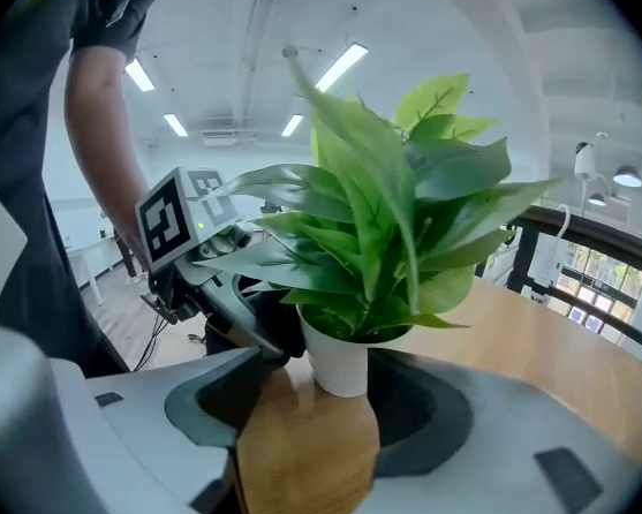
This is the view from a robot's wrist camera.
the spot at (385, 115) depth beyond the spot at (240, 235) ... 121.9 inches
the white pot at pixel (340, 352) camera range ... 4.8 inches
the spot at (195, 278) to the white pot at pixel (340, 352) dist ... 5.1 inches
estimated depth of the spot at (338, 385) ... 6.0 inches
the spot at (217, 318) distance from viewpoint ... 5.3 inches
